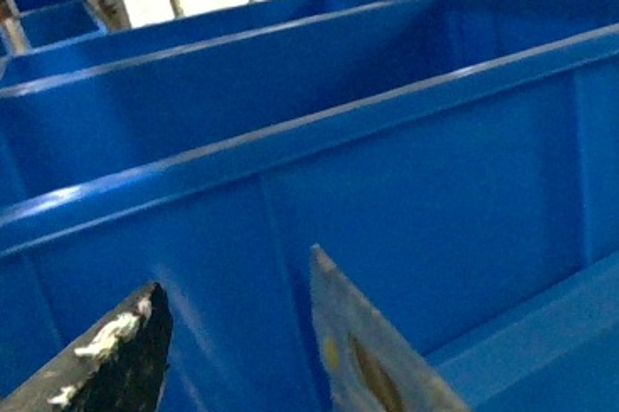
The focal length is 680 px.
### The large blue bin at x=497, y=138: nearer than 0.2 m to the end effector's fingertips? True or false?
false

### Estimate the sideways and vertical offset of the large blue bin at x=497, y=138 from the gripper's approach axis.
right 0.051 m / down 0.123 m

